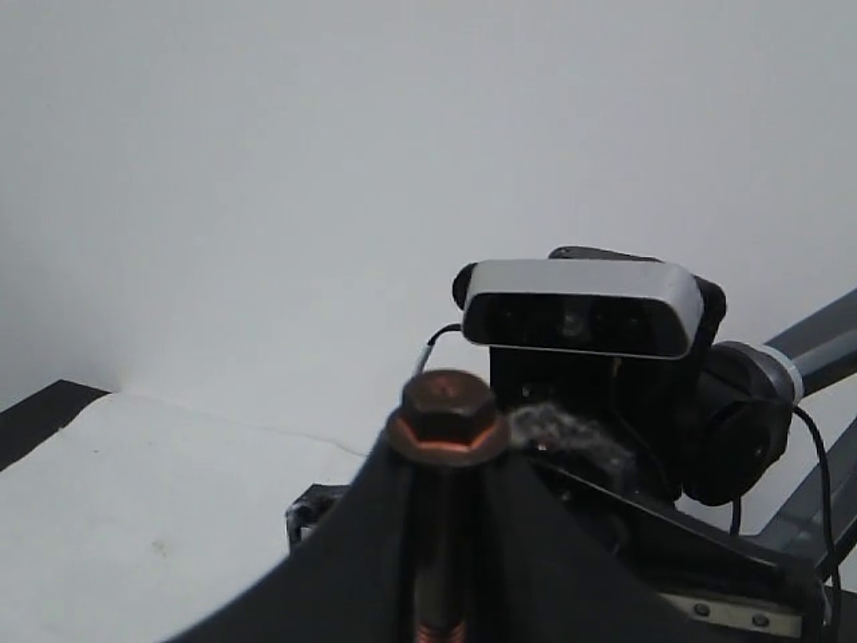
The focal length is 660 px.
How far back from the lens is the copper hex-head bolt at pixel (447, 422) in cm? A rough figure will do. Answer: 10
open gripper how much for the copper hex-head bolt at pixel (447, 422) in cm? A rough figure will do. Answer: 2
